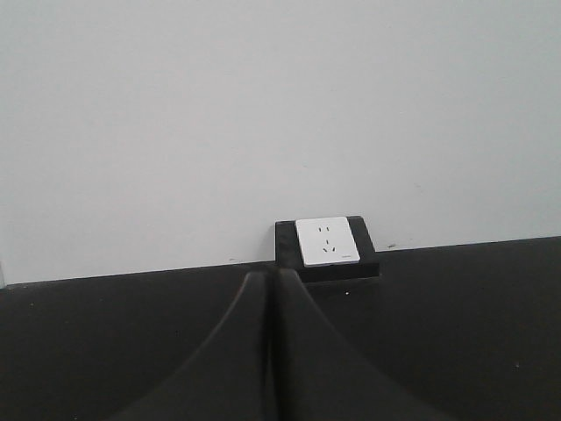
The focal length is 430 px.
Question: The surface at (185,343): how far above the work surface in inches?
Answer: Relative to the work surface, the height of the surface at (185,343) is 0.0 in.

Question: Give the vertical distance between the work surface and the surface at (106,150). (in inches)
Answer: Relative to the work surface, the height of the surface at (106,150) is 7.9 in.

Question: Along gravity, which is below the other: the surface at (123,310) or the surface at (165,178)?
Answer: The one that's lower is the surface at (123,310).

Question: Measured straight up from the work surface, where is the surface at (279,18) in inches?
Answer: The surface at (279,18) is 14.8 in above the work surface.

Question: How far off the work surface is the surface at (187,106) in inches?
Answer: Relative to the work surface, the height of the surface at (187,106) is 10.2 in.

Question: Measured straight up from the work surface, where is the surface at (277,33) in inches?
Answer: The surface at (277,33) is 14.0 in above the work surface.

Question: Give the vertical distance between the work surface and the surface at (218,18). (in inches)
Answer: Relative to the work surface, the height of the surface at (218,18) is 14.9 in.

